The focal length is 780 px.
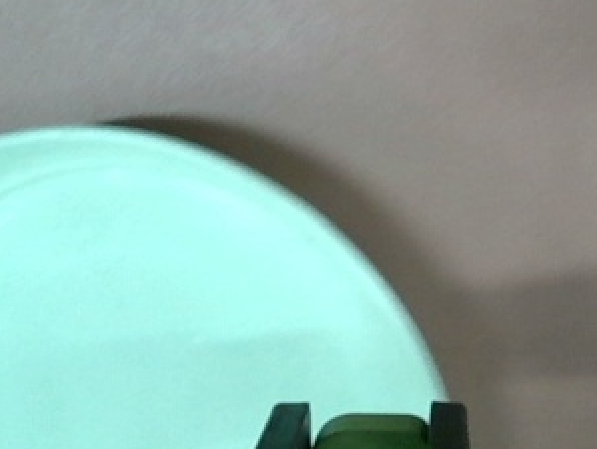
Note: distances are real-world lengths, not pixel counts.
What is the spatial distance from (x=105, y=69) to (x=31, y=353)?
9.5 centimetres

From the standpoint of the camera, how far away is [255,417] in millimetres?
247

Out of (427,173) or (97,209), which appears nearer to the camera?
(427,173)

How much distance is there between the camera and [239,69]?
223 millimetres

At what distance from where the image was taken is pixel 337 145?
0.221 meters

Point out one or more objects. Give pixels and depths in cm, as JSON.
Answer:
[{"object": "green plate", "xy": [9, 335], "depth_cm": 26.4}]

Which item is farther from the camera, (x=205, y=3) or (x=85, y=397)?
(x=85, y=397)

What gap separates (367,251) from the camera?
22.6cm

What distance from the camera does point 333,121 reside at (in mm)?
219

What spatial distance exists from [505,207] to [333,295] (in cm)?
5.6

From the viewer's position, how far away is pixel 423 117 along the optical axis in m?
0.212

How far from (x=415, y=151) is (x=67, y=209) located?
106 millimetres

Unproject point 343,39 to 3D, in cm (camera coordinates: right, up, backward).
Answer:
(1.3, 5.1, -21.2)

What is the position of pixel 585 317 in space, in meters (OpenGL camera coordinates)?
(0.082, -0.027, -0.214)

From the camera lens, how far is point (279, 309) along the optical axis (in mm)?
235

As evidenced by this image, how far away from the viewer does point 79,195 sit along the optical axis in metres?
0.241

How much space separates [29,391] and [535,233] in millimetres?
170

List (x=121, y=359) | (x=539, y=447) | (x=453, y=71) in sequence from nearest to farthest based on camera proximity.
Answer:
(x=453, y=71), (x=539, y=447), (x=121, y=359)
